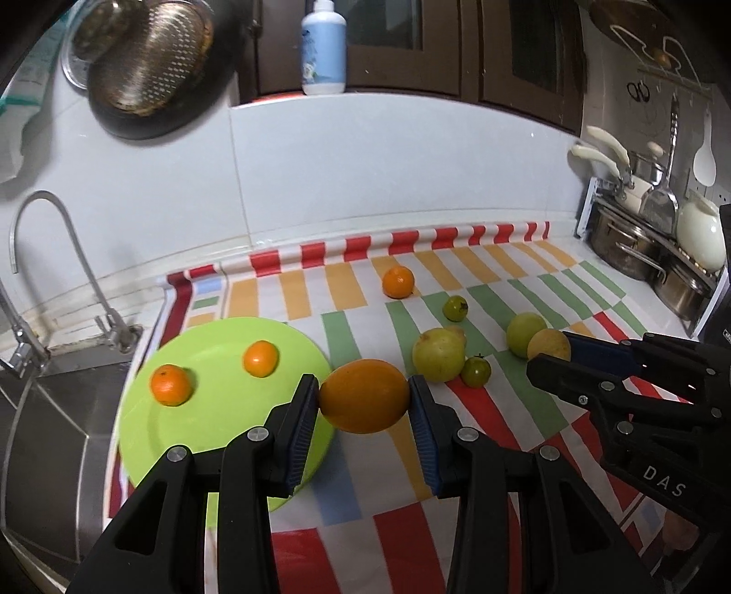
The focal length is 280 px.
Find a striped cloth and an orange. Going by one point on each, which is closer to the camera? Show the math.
Striped cloth: pixel (366, 527), depth ≈ 15.2 cm
Orange: pixel (364, 396), depth ≈ 10.3 cm
Compare the depths: 10.3 < 15.2
Closer: orange
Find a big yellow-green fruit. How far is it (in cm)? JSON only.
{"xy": [524, 326], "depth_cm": 25.2}
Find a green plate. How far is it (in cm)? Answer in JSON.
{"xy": [229, 400], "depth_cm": 22.8}
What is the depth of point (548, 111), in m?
0.400
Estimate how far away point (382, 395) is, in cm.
10.5
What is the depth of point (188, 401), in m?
0.222
